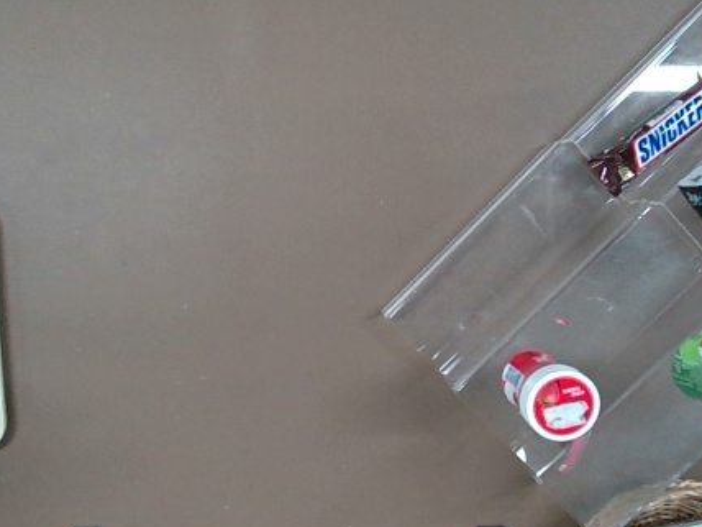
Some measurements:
(1) Need depth of point x=253, y=381 from the camera. [millimetres] A rough figure will do.
Solution: I'd say 623 mm.
(2) Guess how far point x=492, y=5 is from the lens. [millimetres] A rough figure will do.
Solution: Somewhere near 598 mm.
(3) distance point x=492, y=5 and point x=253, y=381
[millimetres] A rough figure will do.
Solution: About 407 mm, straight-line.
